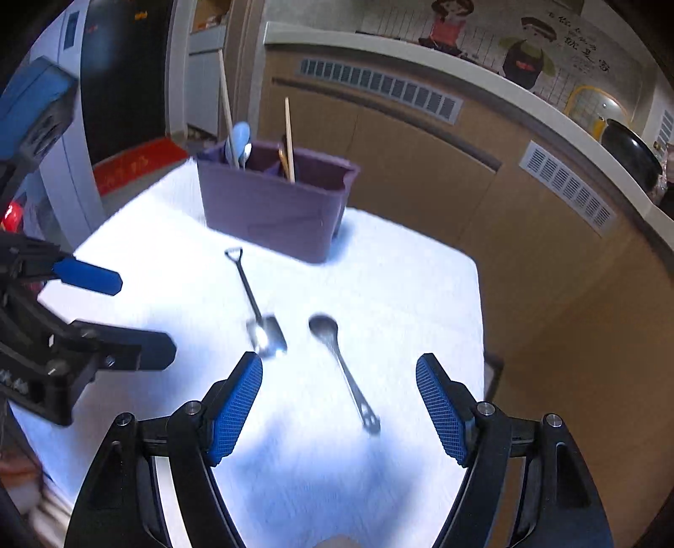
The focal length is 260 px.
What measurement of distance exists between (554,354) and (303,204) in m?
0.735

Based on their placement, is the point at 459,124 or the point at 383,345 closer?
the point at 383,345

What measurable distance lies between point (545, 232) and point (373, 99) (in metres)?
0.604

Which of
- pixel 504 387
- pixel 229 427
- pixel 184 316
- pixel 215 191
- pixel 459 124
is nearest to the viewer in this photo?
pixel 229 427

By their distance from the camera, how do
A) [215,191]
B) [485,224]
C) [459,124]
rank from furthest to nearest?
[485,224], [459,124], [215,191]

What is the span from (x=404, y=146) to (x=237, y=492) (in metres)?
0.797

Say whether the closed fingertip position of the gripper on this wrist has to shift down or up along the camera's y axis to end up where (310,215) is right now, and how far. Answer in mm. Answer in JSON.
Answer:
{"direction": "up", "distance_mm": 109}

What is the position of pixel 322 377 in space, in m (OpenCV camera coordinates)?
(-0.014, 0.085, 0.229)

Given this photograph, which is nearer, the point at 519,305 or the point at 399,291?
the point at 399,291

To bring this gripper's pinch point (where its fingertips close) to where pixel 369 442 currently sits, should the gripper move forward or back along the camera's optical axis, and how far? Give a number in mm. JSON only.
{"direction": "forward", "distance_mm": 67}

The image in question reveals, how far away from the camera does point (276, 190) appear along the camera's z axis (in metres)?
0.248

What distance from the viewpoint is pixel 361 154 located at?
747 mm

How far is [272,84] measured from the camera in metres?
0.778

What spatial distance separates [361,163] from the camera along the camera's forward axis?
771 mm

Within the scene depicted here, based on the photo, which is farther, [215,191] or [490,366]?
[490,366]

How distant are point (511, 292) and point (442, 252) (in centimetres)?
44.6

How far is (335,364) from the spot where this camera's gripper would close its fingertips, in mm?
117

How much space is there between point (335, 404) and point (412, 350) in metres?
0.102

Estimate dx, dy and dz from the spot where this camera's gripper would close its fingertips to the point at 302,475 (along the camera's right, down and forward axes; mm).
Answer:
(-30, 116, 38)

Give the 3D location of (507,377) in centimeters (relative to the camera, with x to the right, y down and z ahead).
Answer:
(57.3, 30.8, 70.3)

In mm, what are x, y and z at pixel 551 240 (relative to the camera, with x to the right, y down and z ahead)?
(554, -118, 496)

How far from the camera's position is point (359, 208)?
87.6 cm

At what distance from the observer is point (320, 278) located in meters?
0.303

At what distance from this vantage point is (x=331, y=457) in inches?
7.18

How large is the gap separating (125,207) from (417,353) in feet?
1.632

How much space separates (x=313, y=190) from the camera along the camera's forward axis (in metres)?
0.239

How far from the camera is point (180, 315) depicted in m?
0.234
